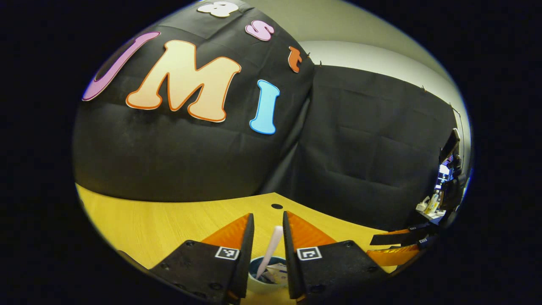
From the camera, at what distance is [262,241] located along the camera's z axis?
348mm

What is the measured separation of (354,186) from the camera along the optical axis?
0.668 meters

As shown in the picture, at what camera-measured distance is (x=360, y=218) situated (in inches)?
24.78

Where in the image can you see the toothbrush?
(272,245)

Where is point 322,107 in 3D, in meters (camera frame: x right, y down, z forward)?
(0.325, -0.360, 0.771)

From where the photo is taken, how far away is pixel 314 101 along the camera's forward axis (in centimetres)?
79.6

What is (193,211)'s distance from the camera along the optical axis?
0.377 metres

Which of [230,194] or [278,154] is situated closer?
[230,194]

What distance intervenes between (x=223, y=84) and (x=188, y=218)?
1.703 feet

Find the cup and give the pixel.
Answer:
[266, 275]

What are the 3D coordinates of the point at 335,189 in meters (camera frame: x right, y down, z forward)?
(0.379, 0.220, 0.727)

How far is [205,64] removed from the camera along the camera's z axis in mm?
310

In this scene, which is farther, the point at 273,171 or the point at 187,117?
the point at 273,171

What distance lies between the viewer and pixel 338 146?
2.373ft

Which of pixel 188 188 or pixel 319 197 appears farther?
pixel 319 197

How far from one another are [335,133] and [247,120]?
51.7 cm

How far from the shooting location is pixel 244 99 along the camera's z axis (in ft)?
1.584

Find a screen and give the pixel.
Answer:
(442, 178)

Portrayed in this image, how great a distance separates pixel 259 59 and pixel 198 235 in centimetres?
76.7

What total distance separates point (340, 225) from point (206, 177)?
0.551 metres
